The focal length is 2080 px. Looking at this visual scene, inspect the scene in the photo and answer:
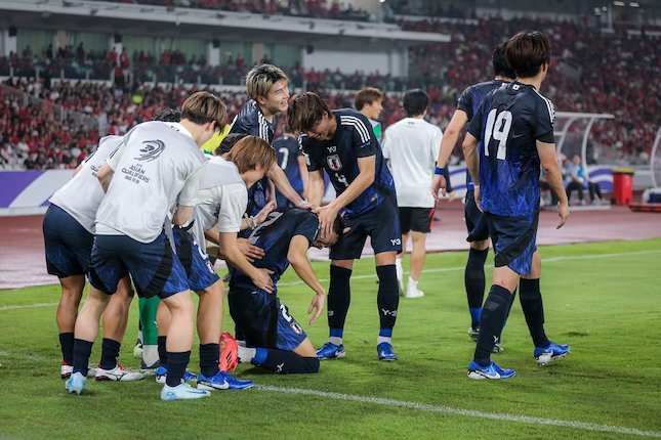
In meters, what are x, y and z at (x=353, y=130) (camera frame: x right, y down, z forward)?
(0.17, -0.66, 15.29)

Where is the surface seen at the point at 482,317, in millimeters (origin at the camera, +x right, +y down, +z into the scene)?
(1012, 653, 13867)

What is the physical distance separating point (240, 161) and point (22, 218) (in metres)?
35.5

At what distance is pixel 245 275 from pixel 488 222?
1708mm

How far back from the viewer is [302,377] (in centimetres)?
1398

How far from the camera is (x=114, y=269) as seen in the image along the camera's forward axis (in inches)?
479

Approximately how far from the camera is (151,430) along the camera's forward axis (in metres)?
10.8

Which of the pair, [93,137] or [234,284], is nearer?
[234,284]

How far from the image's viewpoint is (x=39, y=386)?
13258 mm

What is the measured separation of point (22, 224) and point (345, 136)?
3040 cm

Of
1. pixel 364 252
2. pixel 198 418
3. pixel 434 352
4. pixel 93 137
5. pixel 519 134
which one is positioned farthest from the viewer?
pixel 93 137

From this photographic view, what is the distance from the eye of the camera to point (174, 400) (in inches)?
481

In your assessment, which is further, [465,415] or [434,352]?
[434,352]

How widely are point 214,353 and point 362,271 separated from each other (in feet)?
50.8

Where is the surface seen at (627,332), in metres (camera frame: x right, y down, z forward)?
(2.55, 0.96, 17.84)

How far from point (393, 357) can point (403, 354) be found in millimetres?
602

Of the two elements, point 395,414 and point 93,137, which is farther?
point 93,137

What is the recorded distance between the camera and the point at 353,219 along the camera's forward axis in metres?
15.9

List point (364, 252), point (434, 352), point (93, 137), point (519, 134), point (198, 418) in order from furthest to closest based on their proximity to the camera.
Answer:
point (93, 137)
point (364, 252)
point (434, 352)
point (519, 134)
point (198, 418)

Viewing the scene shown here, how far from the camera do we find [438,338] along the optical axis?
57.4 ft

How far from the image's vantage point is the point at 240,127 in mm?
16641

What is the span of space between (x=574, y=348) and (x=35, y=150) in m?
45.4

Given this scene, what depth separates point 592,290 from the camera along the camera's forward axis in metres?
24.2
